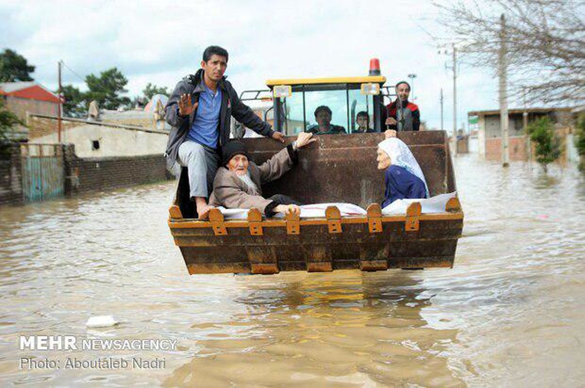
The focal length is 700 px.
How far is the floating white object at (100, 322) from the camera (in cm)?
570.7
